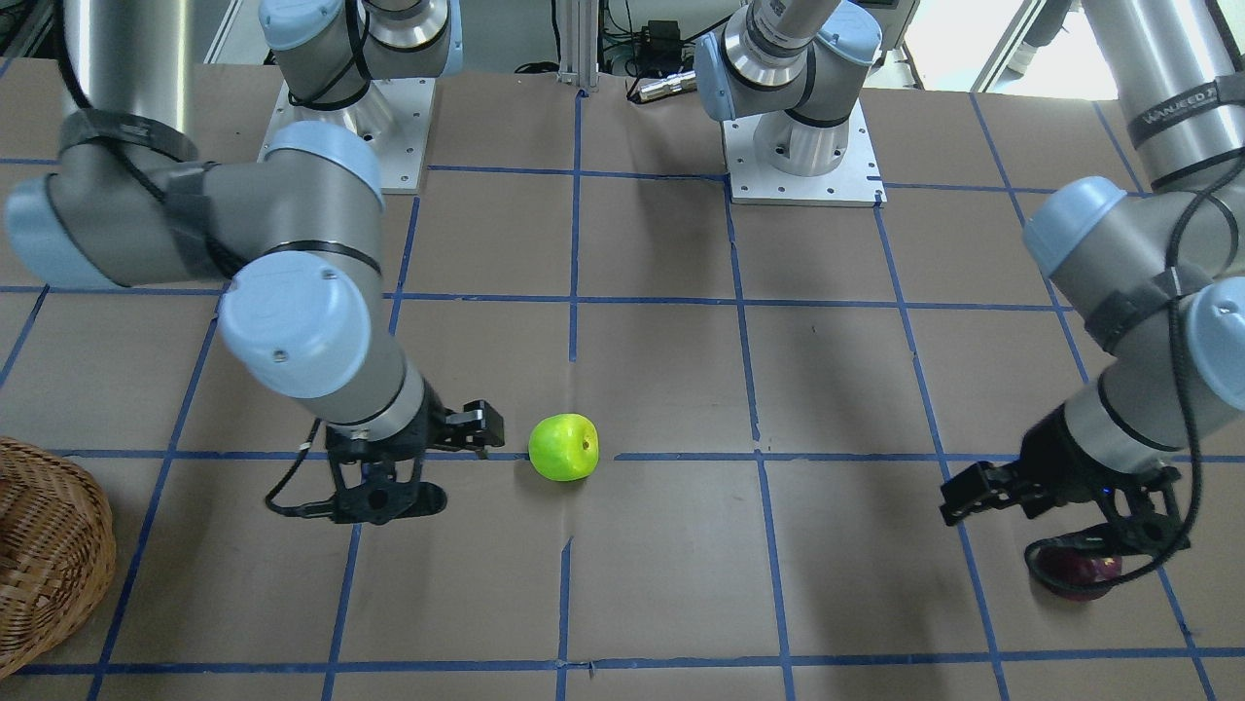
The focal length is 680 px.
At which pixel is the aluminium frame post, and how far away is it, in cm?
(579, 65), 116.0 cm
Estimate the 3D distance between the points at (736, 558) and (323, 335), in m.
0.574
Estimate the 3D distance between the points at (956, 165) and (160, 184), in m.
1.135
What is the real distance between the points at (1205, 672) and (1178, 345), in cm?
56.6
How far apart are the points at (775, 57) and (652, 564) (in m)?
0.638
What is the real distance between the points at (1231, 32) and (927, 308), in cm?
50.6
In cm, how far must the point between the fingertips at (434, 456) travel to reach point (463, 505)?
15.7
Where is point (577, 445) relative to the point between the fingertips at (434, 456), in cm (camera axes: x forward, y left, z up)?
11.1, -13.5, -0.4
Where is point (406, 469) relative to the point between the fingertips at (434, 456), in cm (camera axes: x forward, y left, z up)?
15.8, 7.9, -4.0
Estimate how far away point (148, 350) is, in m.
0.899
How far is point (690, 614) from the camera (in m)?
0.768
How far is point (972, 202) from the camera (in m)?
1.096
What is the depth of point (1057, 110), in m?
1.221
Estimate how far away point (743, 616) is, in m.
0.769
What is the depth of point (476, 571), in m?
0.776
